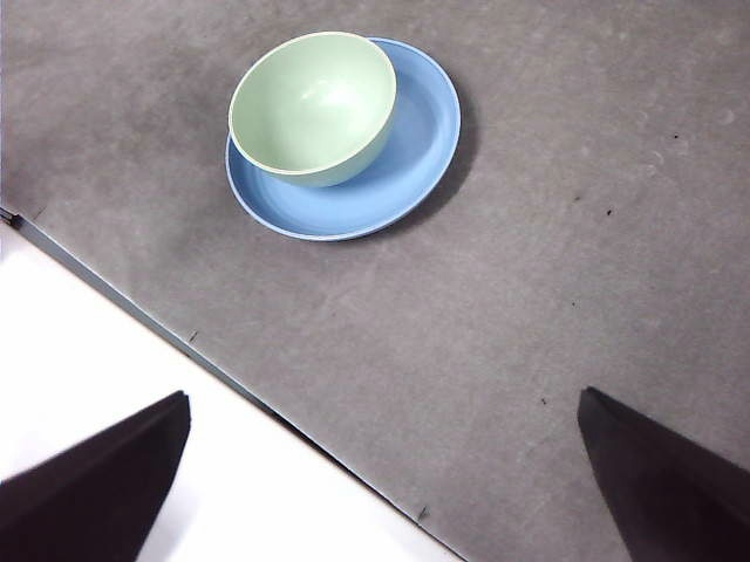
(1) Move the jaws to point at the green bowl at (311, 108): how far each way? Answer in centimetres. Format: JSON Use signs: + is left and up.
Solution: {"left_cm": 6.5, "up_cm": 4.4}
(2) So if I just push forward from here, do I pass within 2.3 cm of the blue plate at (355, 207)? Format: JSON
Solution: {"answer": false}
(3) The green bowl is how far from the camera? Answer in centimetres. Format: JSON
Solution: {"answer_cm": 47.1}
